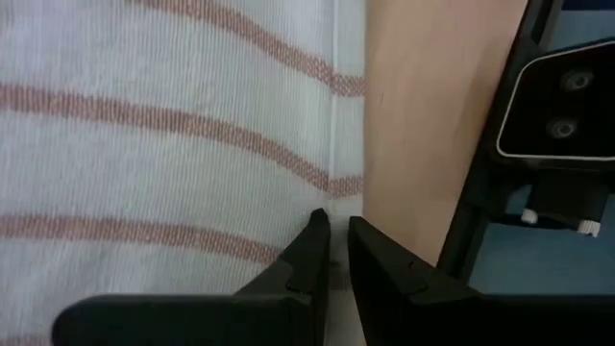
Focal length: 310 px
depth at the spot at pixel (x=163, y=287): 9 centimetres
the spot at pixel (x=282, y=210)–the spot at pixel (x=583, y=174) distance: 10 centimetres
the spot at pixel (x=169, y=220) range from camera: 9 centimetres
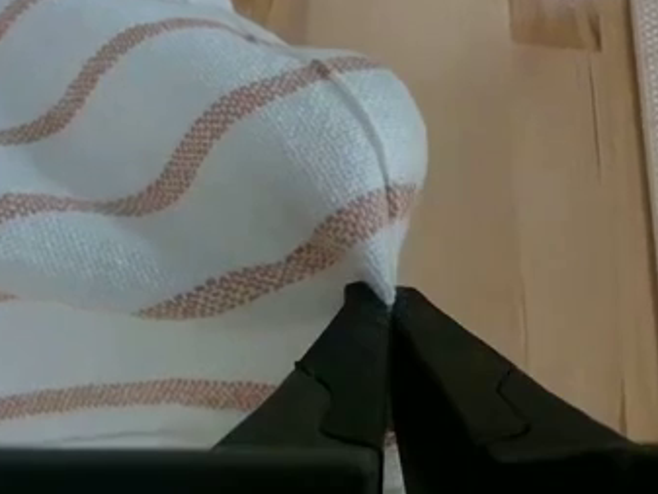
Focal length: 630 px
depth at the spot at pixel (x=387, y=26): 24 centimetres
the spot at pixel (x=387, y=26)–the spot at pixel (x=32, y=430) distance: 18 centimetres
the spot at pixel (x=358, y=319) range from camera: 9 centimetres
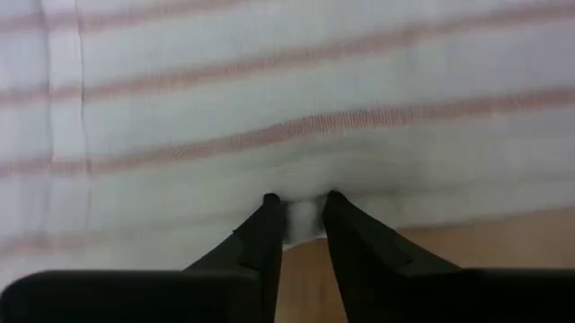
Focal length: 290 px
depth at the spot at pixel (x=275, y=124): 11 centimetres
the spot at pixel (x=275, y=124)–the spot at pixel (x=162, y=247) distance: 6 centimetres
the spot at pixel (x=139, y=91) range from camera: 11 centimetres
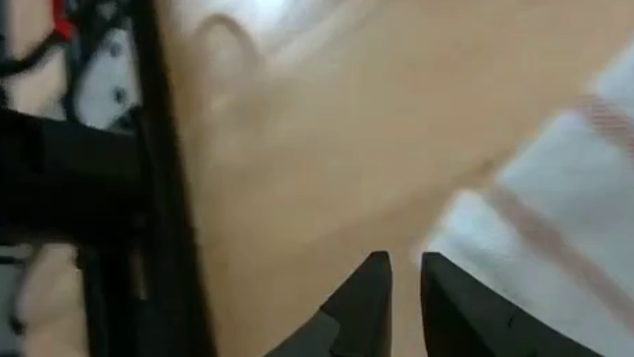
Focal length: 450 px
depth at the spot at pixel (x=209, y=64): 25 centimetres
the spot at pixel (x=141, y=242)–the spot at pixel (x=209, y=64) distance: 10 centimetres
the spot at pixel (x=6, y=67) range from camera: 23 centimetres
